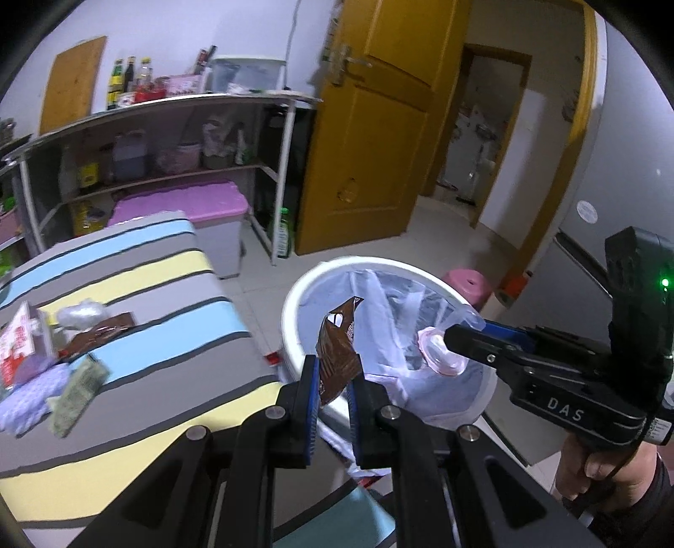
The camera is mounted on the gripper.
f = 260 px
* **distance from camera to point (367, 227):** 140.6 cm.
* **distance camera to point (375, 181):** 121.4 cm.
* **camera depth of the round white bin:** 25.5 cm.
